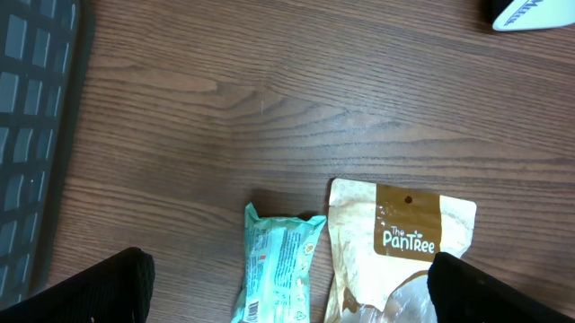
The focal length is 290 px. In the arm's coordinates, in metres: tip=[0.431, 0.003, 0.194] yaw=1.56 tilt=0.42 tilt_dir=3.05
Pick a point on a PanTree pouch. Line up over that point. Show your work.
PanTree pouch: at (393, 224)
Spot straight below the gripper: (280, 188)
Offset right in the image: about 0.106 m
Offset up in the image: about -0.032 m
Image right, in the arm's axes = (cos(yaw), sin(yaw)) = (cos(1.56), sin(1.56)) = (0.011, 1.000)
Image up, in the arm's axes = (-sin(yaw), cos(yaw)) = (-1.000, 0.011)
Move = offset right * image right + offset up * image up = 0.106 * (0.011, 1.000) + (-0.032) * (-1.000, 0.011) = (0.033, 0.106) m
Goal = tip + move = (0.431, 0.003) + (0.033, 0.106) = (0.464, 0.109) m
Length of the move = sqrt(0.033^2 + 0.106^2) = 0.111 m
Already lined up (within 0.02 m)? 0.111 >= 0.02, so no
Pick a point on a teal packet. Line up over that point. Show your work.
Teal packet: at (282, 238)
Spot straight below the gripper: (280, 188)
Offset right in the image: about 0.001 m
Offset up in the image: about -0.042 m
Image right, in the arm's axes = (cos(yaw), sin(yaw)) = (cos(1.56), sin(1.56)) = (0.011, 1.000)
Image up, in the arm's axes = (-sin(yaw), cos(yaw)) = (-1.000, 0.011)
Move = offset right * image right + offset up * image up = 0.001 * (0.011, 1.000) + (-0.042) * (-1.000, 0.011) = (0.042, 0.001) m
Goal = tip + move = (0.431, 0.003) + (0.042, 0.001) = (0.473, 0.004) m
Length of the move = sqrt(0.042^2 + 0.001^2) = 0.042 m
Already lined up (within 0.02 m)? 0.042 >= 0.02, so no
